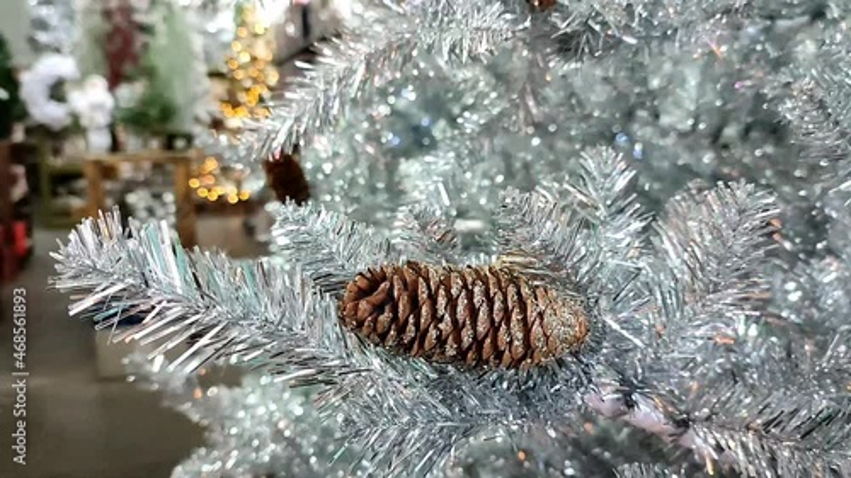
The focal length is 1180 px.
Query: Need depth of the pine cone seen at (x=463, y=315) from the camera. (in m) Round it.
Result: Close to 0.50m.
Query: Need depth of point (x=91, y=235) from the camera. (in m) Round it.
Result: Close to 0.49m.
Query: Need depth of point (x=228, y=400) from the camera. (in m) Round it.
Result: Close to 0.71m.
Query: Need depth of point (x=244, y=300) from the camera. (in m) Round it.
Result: Close to 0.50m.
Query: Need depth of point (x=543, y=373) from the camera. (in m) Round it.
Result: Close to 0.52m.
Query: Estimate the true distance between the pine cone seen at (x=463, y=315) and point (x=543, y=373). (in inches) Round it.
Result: I get 2in.
